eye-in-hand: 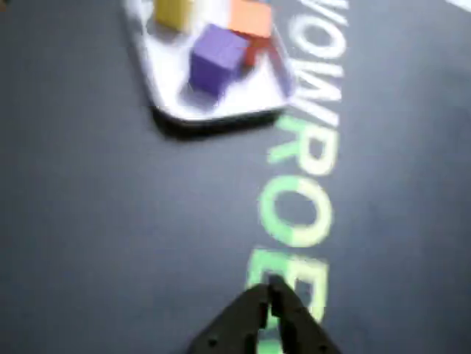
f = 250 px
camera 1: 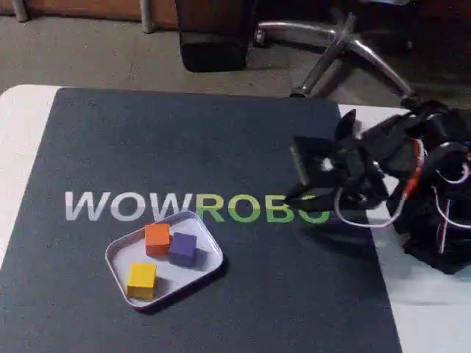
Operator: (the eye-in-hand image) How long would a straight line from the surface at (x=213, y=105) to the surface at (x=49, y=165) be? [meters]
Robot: About 0.090m
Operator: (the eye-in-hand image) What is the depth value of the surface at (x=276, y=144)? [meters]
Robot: About 0.157m
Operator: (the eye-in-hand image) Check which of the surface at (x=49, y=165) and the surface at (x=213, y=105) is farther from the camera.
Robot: The surface at (x=213, y=105)
